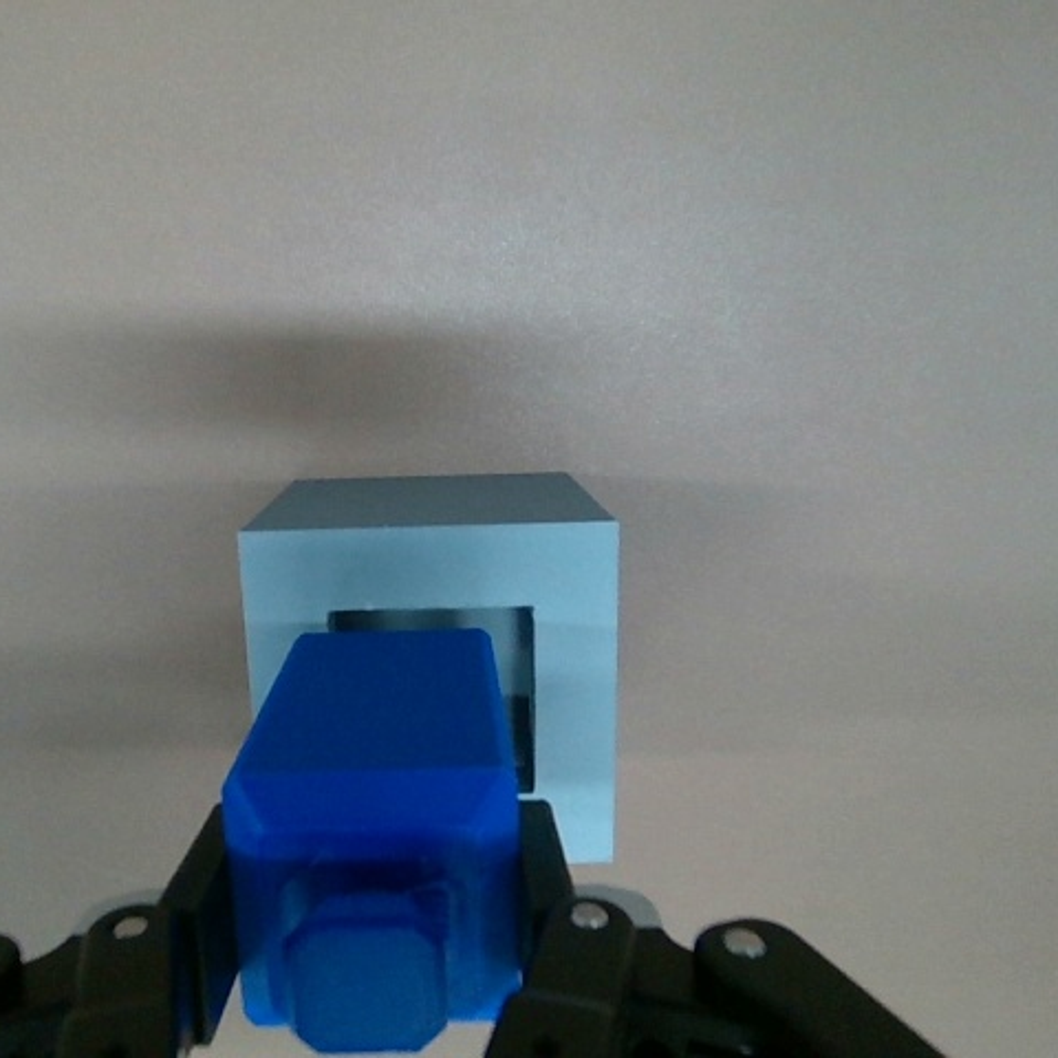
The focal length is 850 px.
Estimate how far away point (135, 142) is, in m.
0.258
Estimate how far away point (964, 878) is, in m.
0.307
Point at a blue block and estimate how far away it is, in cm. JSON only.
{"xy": [371, 810], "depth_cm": 12.9}
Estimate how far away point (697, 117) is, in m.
0.258
